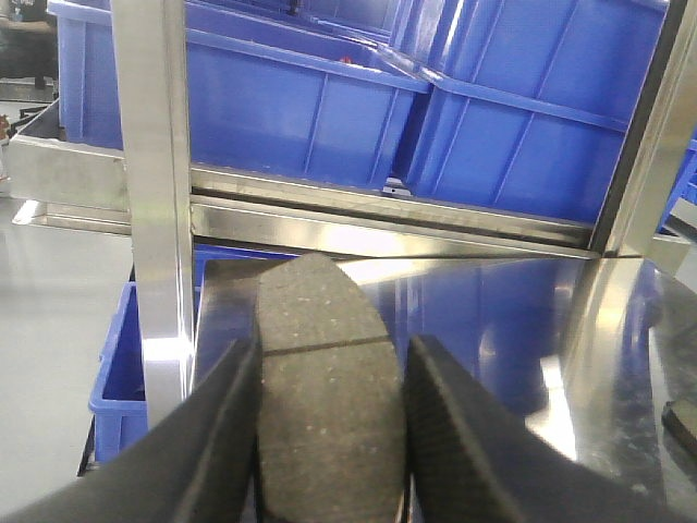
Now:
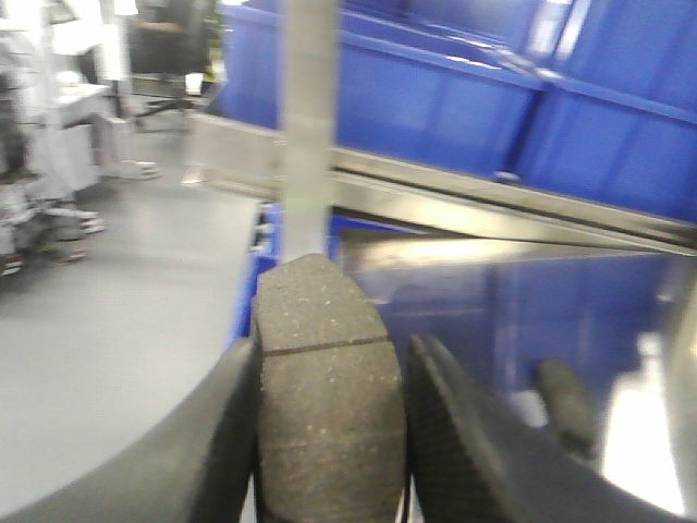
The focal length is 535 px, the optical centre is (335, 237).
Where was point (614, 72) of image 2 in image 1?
[496, 72]
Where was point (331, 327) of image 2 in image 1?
moved
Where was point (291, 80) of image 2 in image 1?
[126, 91]
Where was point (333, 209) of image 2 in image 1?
[197, 240]
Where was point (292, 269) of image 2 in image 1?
moved
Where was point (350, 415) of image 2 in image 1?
moved
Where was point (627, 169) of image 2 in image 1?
[516, 172]
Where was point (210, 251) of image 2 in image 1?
[99, 272]
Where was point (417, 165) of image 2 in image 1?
[295, 181]
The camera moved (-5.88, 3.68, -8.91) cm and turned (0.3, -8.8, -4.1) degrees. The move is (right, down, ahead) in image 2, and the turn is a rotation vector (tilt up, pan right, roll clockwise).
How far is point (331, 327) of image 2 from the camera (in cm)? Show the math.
Match in image 1: it moved, so can't triangulate
Estimated depth ~ 11.4 cm
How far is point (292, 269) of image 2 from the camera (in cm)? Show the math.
Match in image 1: it moved, so can't triangulate
Estimated depth ~ 14.4 cm
